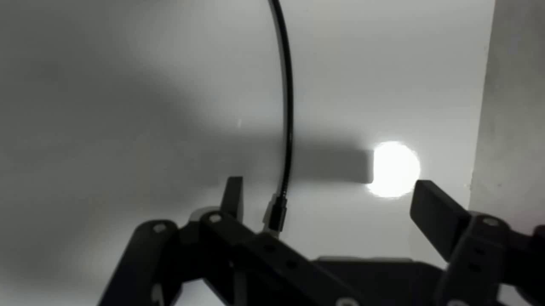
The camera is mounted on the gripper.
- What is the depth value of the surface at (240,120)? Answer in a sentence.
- Its depth is about 7.1 inches.
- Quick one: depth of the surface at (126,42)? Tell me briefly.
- 6.6 inches.
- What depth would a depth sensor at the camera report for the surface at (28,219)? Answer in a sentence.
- It's about 7.1 inches away.
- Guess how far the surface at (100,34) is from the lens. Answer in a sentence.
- The surface at (100,34) sits about 6.5 inches away.
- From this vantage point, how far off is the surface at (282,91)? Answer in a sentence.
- The surface at (282,91) sits about 7.1 inches away.
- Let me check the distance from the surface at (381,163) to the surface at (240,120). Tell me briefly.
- Roughly 3.5 inches in a straight line.
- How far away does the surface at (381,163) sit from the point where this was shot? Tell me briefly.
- 7.6 inches from the camera.
